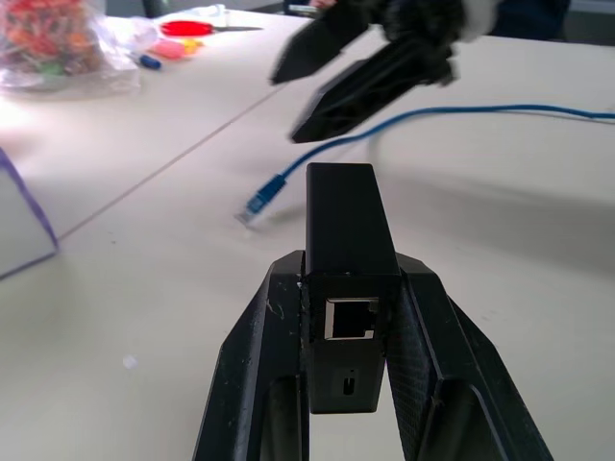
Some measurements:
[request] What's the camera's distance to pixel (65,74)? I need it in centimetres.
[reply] 39.4 centimetres
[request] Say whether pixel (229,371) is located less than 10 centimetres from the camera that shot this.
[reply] Yes
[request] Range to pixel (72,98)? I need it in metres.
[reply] 0.395 metres
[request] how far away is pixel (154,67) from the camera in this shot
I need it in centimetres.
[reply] 46.1 centimetres
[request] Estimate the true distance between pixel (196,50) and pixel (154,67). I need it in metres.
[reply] 0.090 metres
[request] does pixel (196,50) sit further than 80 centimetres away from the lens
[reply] No
